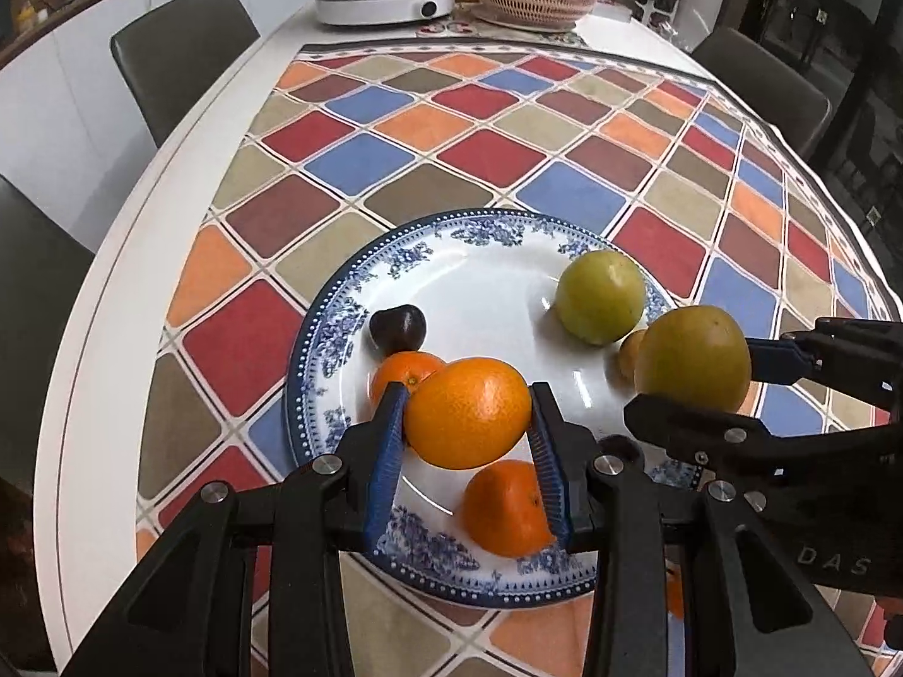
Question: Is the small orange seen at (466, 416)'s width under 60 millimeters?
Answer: Yes.

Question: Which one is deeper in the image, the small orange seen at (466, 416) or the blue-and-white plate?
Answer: The blue-and-white plate.

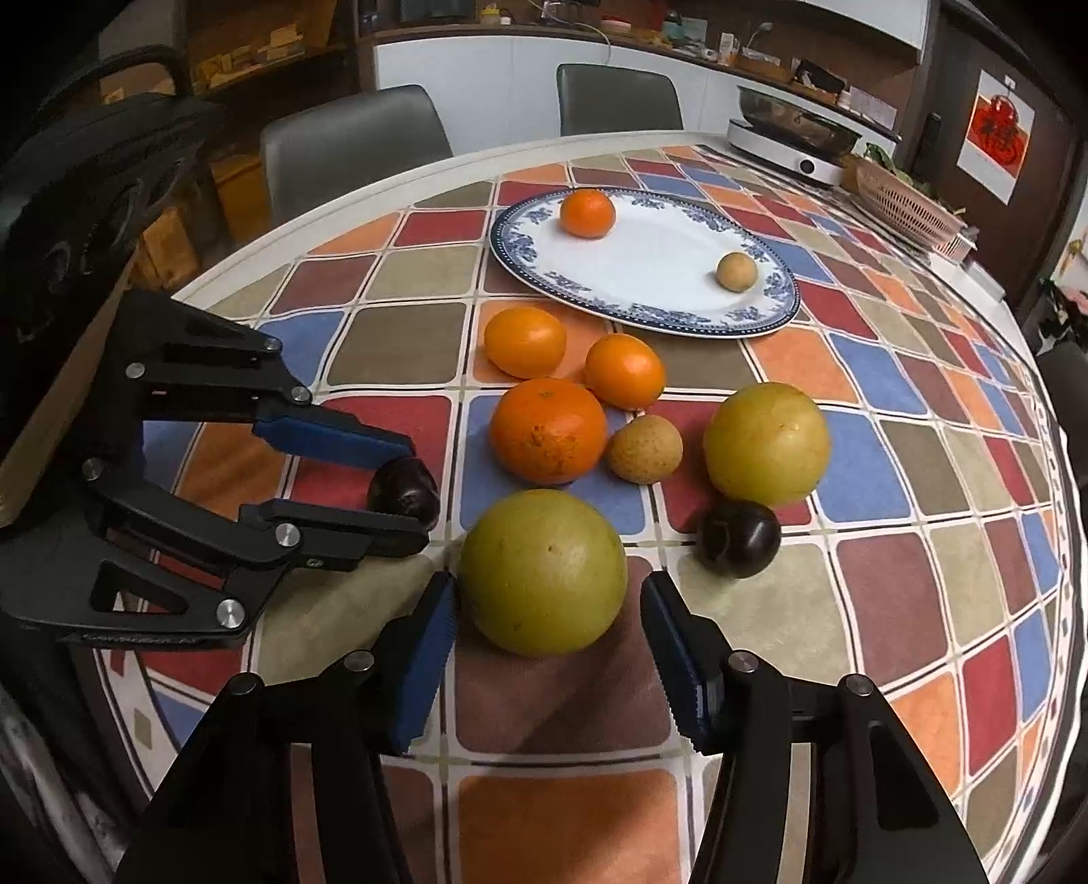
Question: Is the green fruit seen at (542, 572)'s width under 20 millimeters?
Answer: No.

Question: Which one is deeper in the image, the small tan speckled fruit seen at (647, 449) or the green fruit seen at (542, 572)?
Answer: The small tan speckled fruit.

